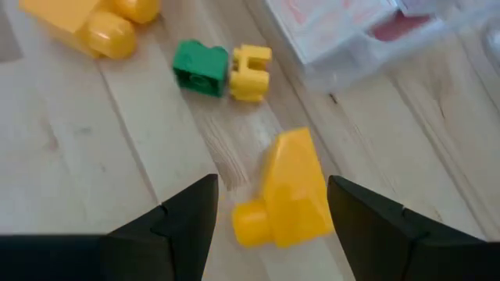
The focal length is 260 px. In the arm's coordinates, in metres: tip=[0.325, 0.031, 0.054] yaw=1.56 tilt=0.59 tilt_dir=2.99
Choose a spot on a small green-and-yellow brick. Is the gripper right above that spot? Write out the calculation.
Small green-and-yellow brick: at (220, 69)
Where the gripper would land: (261, 188)
Gap right in the image ≈ -0.025 m
Gap up in the image ≈ 0.072 m
Image right, in the arm's axes = (cos(yaw), sin(yaw)) = (cos(1.56), sin(1.56)) = (0.011, 1.000)
Image up, in the arm's axes = (-sin(yaw), cos(yaw)) = (-1.000, 0.011)
Move = gap right * image right + gap up * image up = -0.025 * (0.011, 1.000) + 0.072 * (-1.000, 0.011) = (-0.072, -0.024) m
Target = tip + move = (0.325, 0.031) + (-0.072, -0.024) = (0.253, 0.007) m
Length of the move = sqrt((-0.072)^2 + (-0.024)^2) = 0.076 m
Lined up (within 0.02 m)? 0.076 >= 0.02, so no
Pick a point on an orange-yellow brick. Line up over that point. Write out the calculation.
Orange-yellow brick: at (290, 193)
Where the gripper would land: (261, 188)
Gap right in the image ≈ 0.016 m
Gap up in the image ≈ -0.003 m
Image right, in the arm's axes = (cos(yaw), sin(yaw)) = (cos(1.56), sin(1.56)) = (0.011, 1.000)
Image up, in the arm's axes = (-sin(yaw), cos(yaw)) = (-1.000, 0.011)
Move = gap right * image right + gap up * image up = 0.016 * (0.011, 1.000) + (-0.003) * (-1.000, 0.011) = (0.003, 0.016) m
Target = tip + move = (0.325, 0.031) + (0.003, 0.016) = (0.328, 0.047) m
Length of the move = sqrt(0.003^2 + 0.016^2) = 0.016 m
Already lined up (within 0.02 m)? 0.016 < 0.02, so yes
